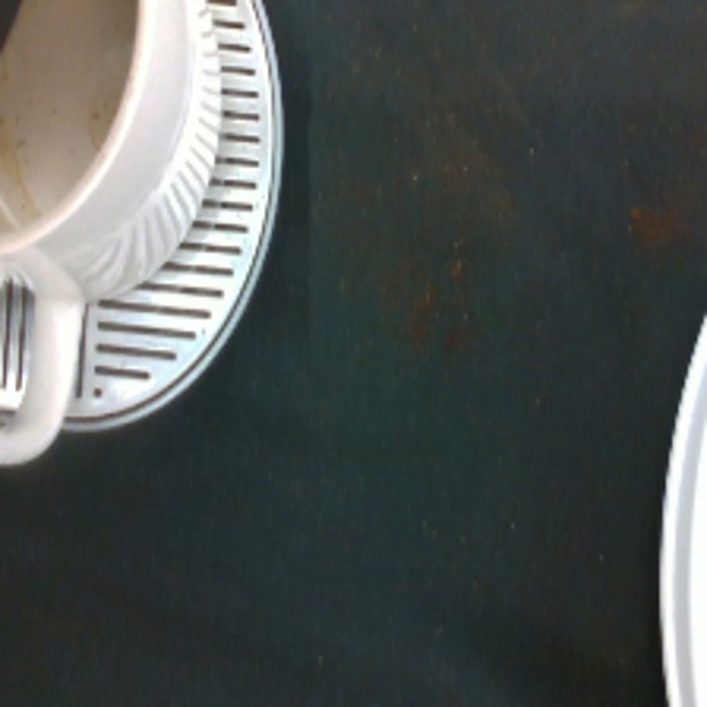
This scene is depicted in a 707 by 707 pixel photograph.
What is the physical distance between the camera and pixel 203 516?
12.47 inches

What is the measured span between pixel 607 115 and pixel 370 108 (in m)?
0.10

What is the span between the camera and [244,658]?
31.6cm

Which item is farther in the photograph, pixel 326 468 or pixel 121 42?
pixel 326 468

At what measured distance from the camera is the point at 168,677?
31.5 cm

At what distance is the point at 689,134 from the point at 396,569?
17.0 cm

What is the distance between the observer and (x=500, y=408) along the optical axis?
0.32 m

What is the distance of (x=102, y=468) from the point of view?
0.32 metres

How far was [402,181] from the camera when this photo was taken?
0.32 meters

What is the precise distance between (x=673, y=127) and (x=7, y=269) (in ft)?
0.83

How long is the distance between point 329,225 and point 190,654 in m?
0.13

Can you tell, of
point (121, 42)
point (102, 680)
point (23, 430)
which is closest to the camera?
point (23, 430)

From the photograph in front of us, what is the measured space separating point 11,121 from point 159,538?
120mm

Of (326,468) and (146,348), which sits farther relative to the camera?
(326,468)

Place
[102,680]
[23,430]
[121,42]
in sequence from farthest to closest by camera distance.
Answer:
[102,680] > [121,42] > [23,430]

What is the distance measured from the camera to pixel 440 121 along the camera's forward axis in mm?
323

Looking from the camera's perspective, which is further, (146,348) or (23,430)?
(146,348)

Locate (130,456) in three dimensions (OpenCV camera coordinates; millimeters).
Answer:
(-95, 28, 317)

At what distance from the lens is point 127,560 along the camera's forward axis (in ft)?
1.04

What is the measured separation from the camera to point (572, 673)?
0.32m

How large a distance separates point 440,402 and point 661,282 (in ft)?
0.32

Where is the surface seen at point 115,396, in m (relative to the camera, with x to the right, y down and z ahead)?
(-0.095, 0.011, 0.296)

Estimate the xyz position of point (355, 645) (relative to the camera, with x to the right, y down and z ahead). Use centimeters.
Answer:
(-0.4, 7.9, 31.7)
